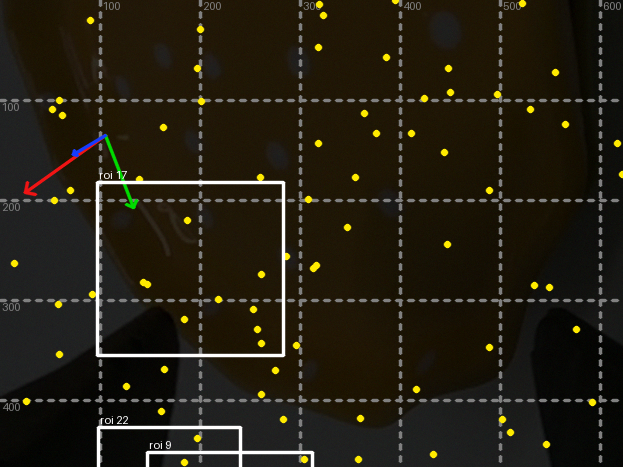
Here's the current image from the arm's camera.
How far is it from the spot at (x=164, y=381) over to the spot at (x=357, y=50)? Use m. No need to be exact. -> About 0.08 m.
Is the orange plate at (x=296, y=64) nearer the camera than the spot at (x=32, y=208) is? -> Yes.
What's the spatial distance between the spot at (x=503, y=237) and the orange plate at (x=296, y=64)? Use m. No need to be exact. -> About 0.07 m.
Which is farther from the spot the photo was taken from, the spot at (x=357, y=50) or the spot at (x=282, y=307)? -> The spot at (x=282, y=307).
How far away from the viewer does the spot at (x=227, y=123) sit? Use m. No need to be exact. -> About 0.22 m.
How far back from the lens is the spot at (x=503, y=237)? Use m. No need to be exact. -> About 0.17 m.
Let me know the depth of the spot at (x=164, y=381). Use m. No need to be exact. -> About 0.14 m.
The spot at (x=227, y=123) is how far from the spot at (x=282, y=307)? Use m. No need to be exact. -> About 0.06 m.
